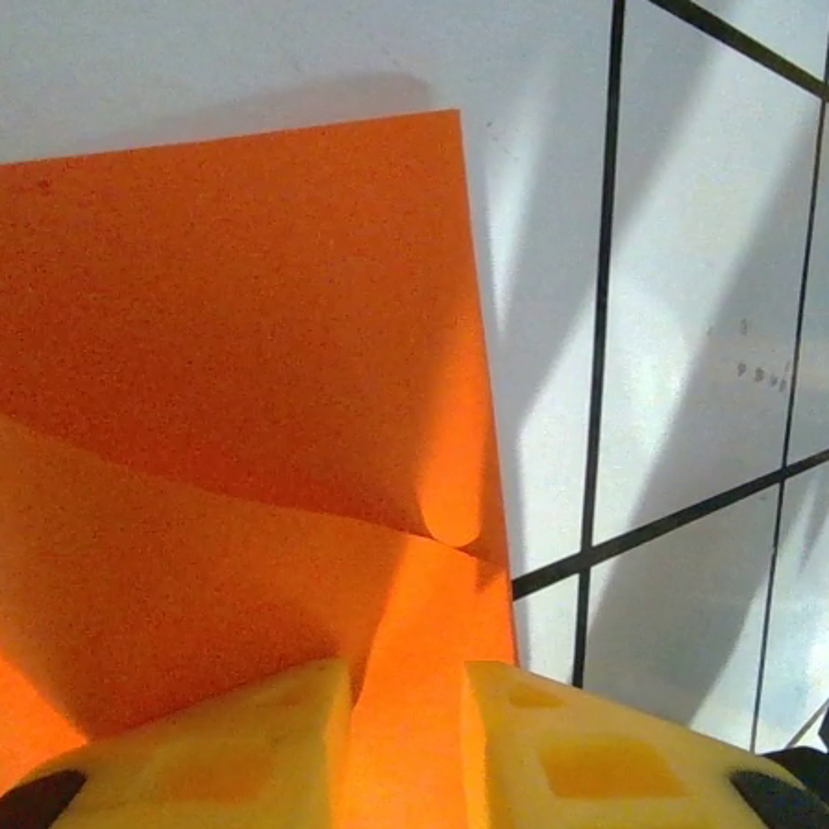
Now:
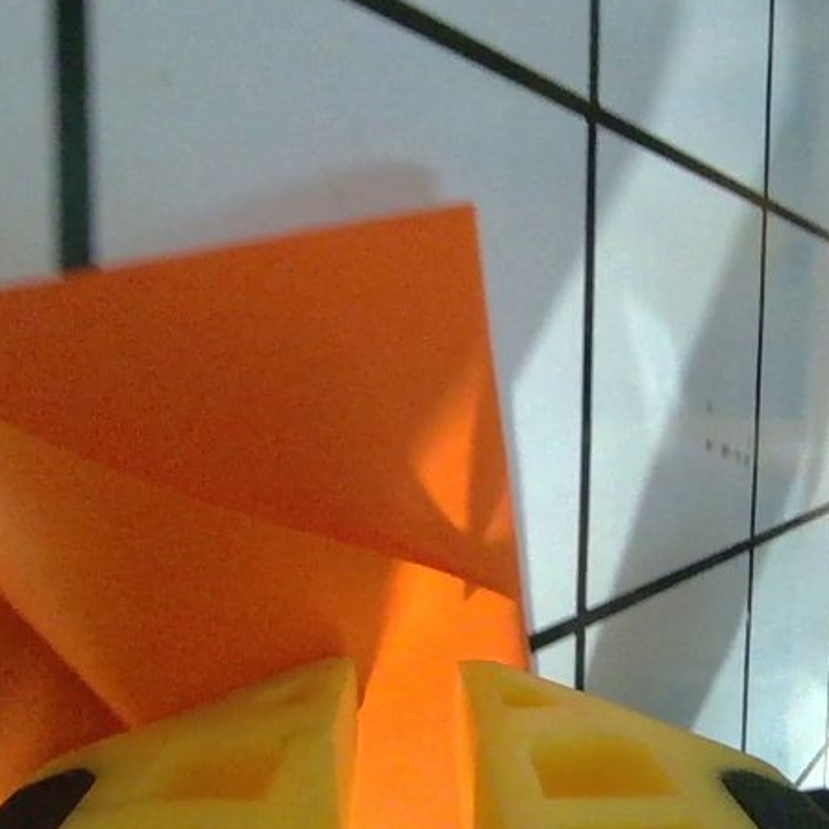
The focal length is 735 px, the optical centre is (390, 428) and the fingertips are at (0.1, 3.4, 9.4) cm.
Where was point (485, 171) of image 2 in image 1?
[482, 51]
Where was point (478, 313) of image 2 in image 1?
[465, 242]
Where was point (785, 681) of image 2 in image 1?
[810, 613]
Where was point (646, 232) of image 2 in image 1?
[680, 126]
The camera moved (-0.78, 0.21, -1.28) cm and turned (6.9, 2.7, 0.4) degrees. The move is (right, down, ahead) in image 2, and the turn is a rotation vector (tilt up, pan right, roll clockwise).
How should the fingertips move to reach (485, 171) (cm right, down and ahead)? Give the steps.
Same point in image 1: (482, 51)
Lens distortion: small
Corrected for the turn = (482, 51) rotated by (-6.9, -2.7, -0.4) degrees = (441, 158)
Shift in x = 441 - 485 = -44 px
Pixels from centre = 441 - 390 = 51 px
Depth = (focal length × move right - pixels from centre × move ahead) / shift = (735 × (-0.78) - 51 × (-1.28)) / (-44) = (-573.3 - (-65.28)) / (-44) = -508.02 / (-44) = 11.5 cm
Right of the camera = (x - centre x) × depth / focal length = (485 - 390) × 11.5 / 735 = 1.5 cm
Down from the camera = (y - centre y) × depth / focal length = (171 - 428) × 11.5 / 735 = -4.0 cm
From the fingertips = (right, down, depth) - fingertips = (1.5, -4.0, 11.5) - (0.1, 3.4, 9.4) = (1.4, -7.4, 2.1) cm
Between the fingers? no
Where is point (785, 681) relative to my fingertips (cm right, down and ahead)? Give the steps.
Same point in image 1: (810, 613)
Lens distortion: small, but the parallax is too slight for a reliable depth
Estimated depth ≈ 25.0 cm
Right of the camera ≈ 13.6 cm
Down from the camera ≈ 8.7 cm
From the fingertips = (right, down, depth) - fingertips = (13.6, 8.7, 25.0) - (0.1, 3.4, 9.4) = (13.5, 5.3, 15.6) cm
Between the fingers? no
